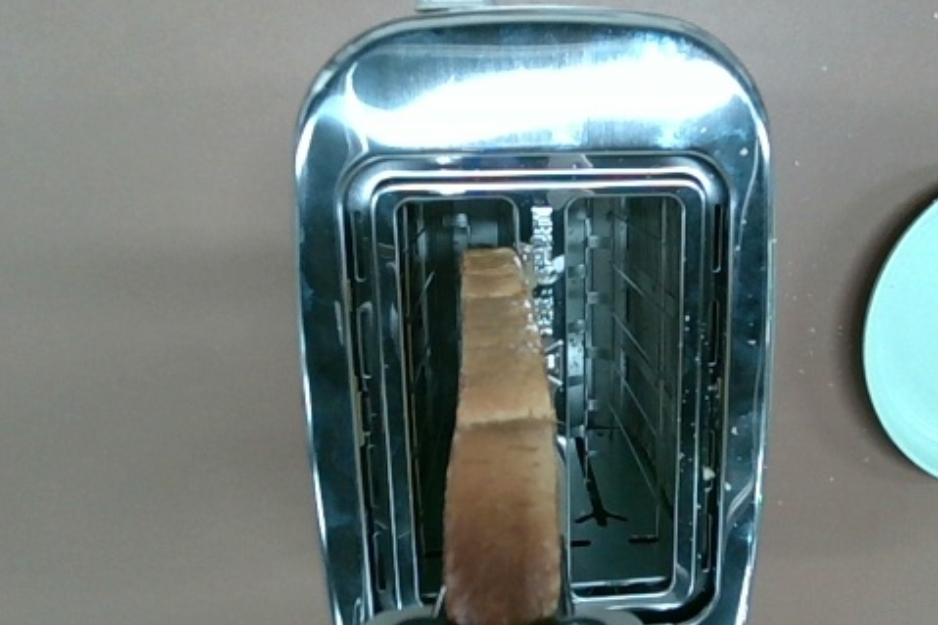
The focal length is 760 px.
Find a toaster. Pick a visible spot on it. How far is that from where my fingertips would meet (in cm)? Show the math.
Where the fingertips would meet: at (511, 575), depth ≈ 16.4 cm
Toaster: at (594, 142), depth ≈ 22.6 cm
Ahead = object depth − fingertip depth = 22.6 − 16.4 = 6.2 cm
Right of the fingertips ≈ 2.1 cm
Down from the fingertips ≈ -10.6 cm
Distance = √(ahead² + right² + down²) = √(6.2² + 2.1² + (-10.6)²) = 12.5 cm
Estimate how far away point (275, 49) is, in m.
0.384
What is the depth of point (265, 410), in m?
0.422
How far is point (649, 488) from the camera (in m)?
0.313
